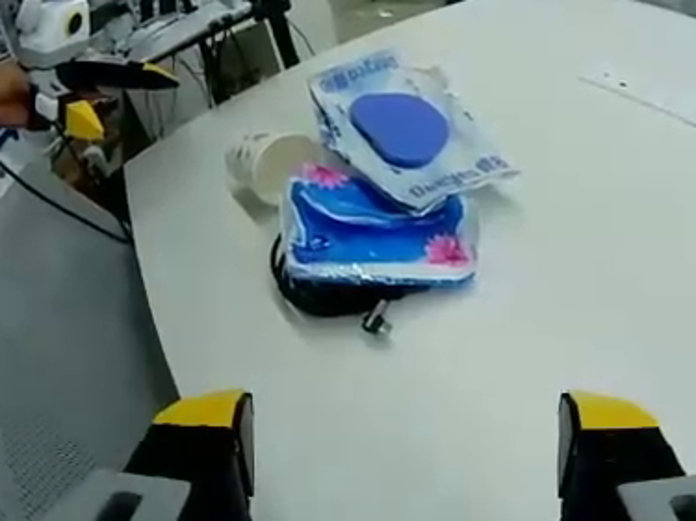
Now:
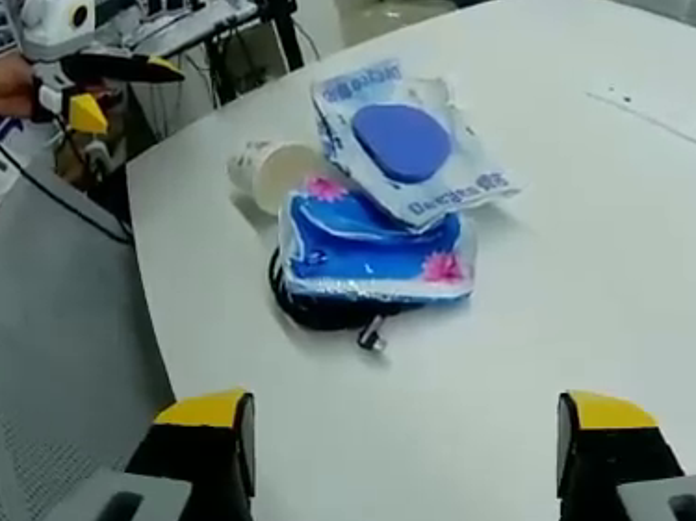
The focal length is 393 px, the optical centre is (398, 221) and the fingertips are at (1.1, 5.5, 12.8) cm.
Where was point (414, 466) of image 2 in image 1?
[421, 452]
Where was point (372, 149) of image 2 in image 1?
[370, 136]
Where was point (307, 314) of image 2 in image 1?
[308, 300]
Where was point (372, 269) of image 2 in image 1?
[374, 253]
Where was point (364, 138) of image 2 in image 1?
[362, 126]
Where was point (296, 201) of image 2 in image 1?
[296, 186]
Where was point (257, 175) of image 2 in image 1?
[255, 166]
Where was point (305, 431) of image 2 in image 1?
[308, 420]
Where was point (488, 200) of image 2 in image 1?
[488, 182]
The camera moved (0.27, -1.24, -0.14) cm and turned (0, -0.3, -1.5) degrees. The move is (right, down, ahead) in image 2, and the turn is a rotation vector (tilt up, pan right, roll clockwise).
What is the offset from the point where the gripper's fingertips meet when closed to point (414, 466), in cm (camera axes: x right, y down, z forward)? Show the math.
In image 1: (421, 452)
Lens distortion: too large to triangulate
Depth ≈ 19.6 cm
Right of the camera ≈ 0.9 cm
Down from the camera ≈ 14.3 cm
Offset = (right, down, depth) − fingertips = (0.9, 14.3, 19.6) − (1.1, 5.5, 12.8) = (-0.2, 8.8, 6.8) cm
If I closed now, would that point be between the fingertips? no
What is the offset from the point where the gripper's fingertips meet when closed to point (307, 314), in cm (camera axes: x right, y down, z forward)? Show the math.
In image 1: (308, 300)
Lens distortion: too large to triangulate
Depth ≈ 27.0 cm
Right of the camera ≈ -6.5 cm
Down from the camera ≈ 6.7 cm
Offset = (right, down, depth) − fingertips = (-6.5, 6.7, 27.0) − (1.1, 5.5, 12.8) = (-7.6, 1.2, 14.2) cm
If I closed now, would that point be between the fingertips? no
